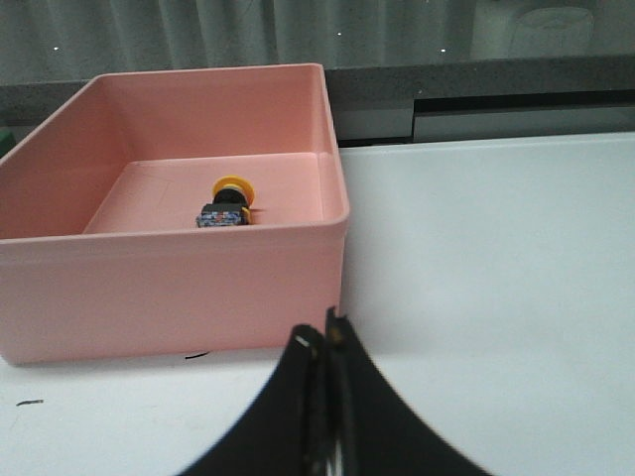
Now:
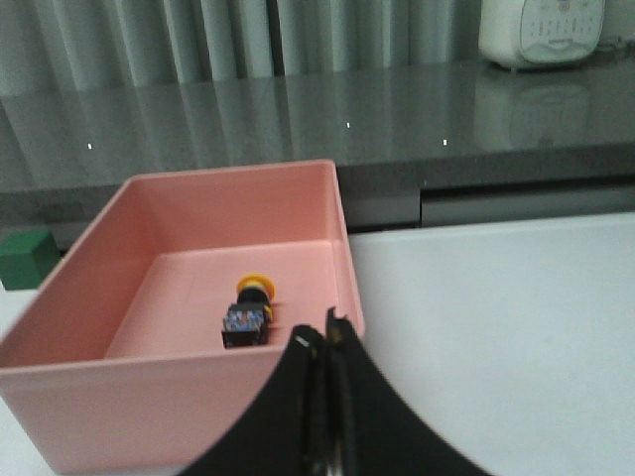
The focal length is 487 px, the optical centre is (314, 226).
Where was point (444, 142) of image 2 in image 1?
[442, 50]
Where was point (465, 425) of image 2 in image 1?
[453, 327]
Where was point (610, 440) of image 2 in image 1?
[605, 343]
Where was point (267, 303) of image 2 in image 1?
[245, 206]
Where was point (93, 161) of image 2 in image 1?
[59, 61]
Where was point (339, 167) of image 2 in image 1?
[328, 71]
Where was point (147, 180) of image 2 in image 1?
[115, 79]
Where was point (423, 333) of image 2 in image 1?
[411, 242]
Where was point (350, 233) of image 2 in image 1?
[338, 148]
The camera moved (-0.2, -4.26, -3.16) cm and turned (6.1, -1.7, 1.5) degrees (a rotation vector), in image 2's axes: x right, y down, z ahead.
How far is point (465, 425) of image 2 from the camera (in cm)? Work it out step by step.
Same point in image 1: (453, 327)
Lens distortion: small
With the camera's turn undone = (453, 327) rotated by (-6.1, 1.7, -1.5) degrees = (476, 380)
Shift in y = 380 − 425 = -45 px
Pixels from centre = 380 − 226 = 154 px
Depth = (focal length × move down − pixels from centre × move ahead) / shift = (487 × (-4.26) − 154 × (-3.16)) / (-45) = (-2074.62 − (-486.64)) / (-45) = -1587.98 / (-45) = 35.3 cm
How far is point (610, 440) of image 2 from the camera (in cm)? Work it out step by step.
Same point in image 1: (605, 343)
Lens distortion: small
With the camera's turn undone = (605, 343) rotated by (-6.1, 1.7, -1.5) degrees = (639, 394)
Shift in y = 394 − 440 = -46 px
Pixels from centre = 394 − 226 = 168 px
Depth = (focal length × move down − pixels from centre × move ahead) / shift = (487 × (-4.26) − 168 × (-3.16)) / (-46) = (-2074.62 − (-530.88)) / (-46) = -1543.74 / (-46) = 33.6 cm
